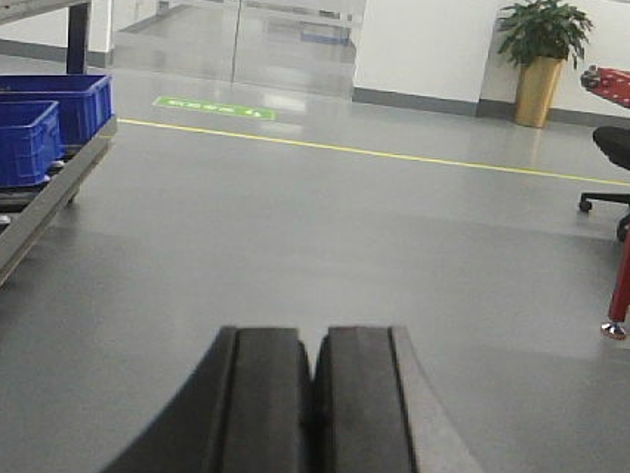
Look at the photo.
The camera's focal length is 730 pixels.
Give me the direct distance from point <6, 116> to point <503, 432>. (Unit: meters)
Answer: 1.57 m
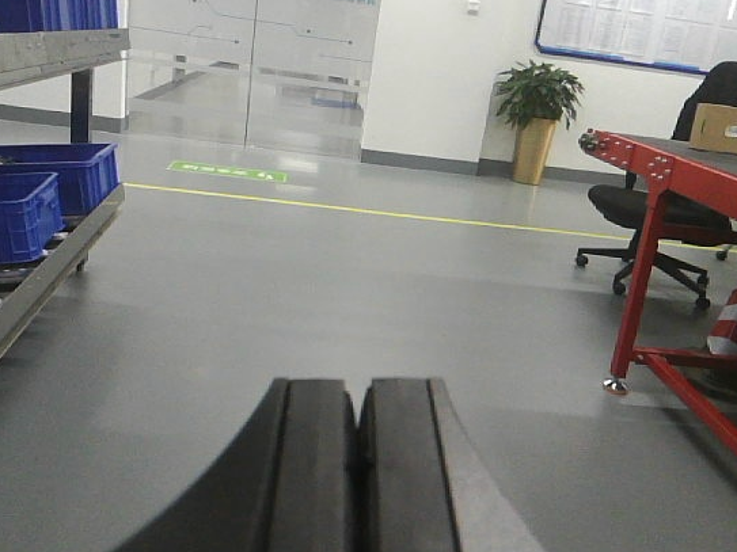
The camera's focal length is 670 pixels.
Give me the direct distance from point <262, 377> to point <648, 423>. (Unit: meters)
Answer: 1.15 m
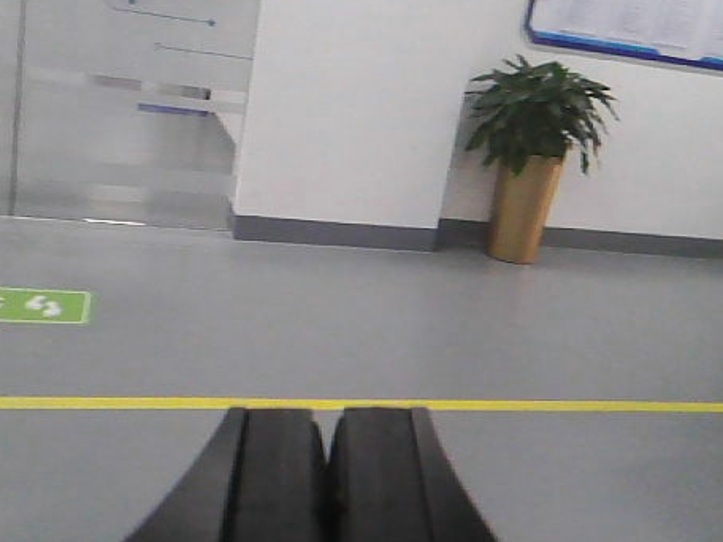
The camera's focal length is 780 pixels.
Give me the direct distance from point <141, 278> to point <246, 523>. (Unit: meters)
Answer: 2.80 m
